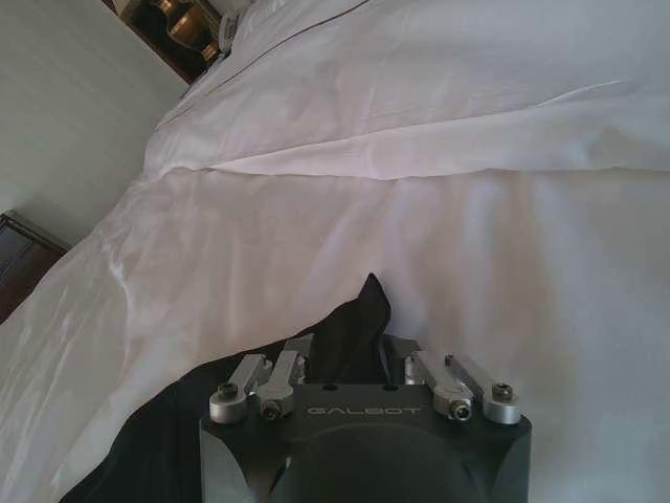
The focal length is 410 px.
From the camera's point of view, is the point at (506, 361) more than 8cm away? Answer yes or no. -> Yes.
Could you estimate how much farther the point at (165, 428) is from the camera than the point at (548, 476)? -> Approximately 16.1cm.
Looking at this photo, is the point at (177, 457) or the point at (560, 232) farther from where the picture was taken? -> The point at (177, 457).
How far is the point at (95, 231) from me, looking through this camera? -> Approximately 132.3cm.
